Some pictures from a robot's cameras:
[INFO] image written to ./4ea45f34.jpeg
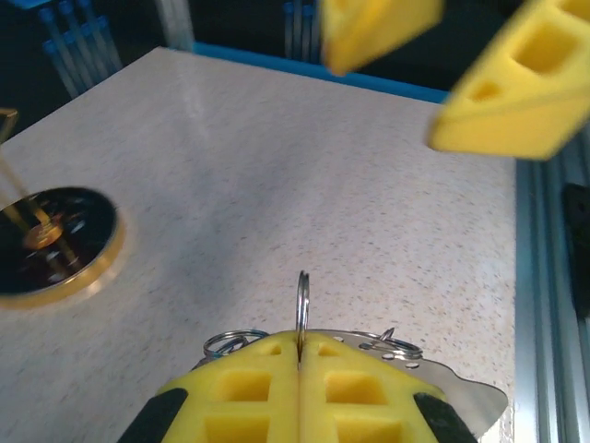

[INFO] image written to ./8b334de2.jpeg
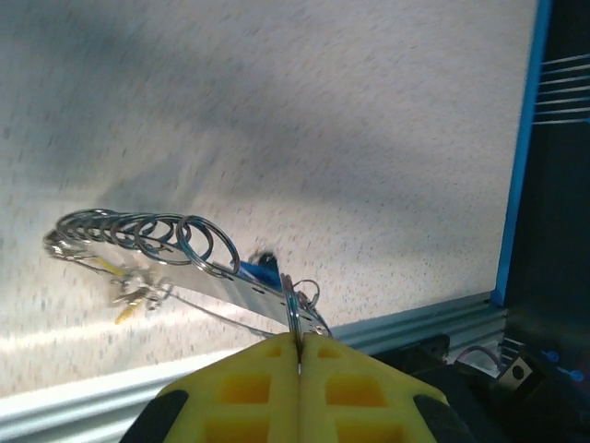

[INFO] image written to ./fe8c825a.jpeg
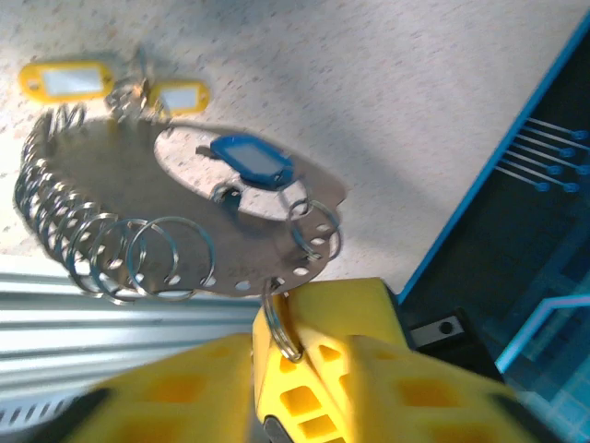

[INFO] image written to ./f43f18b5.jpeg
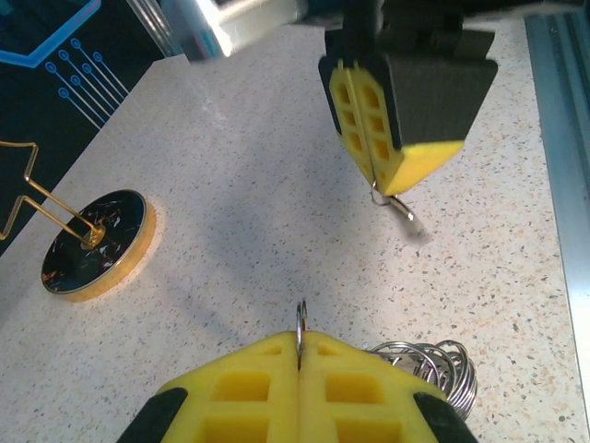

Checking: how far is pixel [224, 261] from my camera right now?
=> 36.6 cm
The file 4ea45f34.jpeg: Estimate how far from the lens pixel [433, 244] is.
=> 40.1 cm
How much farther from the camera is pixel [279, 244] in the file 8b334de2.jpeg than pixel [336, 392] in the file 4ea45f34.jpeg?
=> 30.4 cm
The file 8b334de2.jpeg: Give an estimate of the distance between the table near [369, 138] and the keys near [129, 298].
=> 30.8 cm
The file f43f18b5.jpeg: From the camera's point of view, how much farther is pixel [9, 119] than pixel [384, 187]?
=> 38.7 cm
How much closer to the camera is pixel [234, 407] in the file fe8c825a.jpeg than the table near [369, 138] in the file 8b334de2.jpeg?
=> 35.9 cm
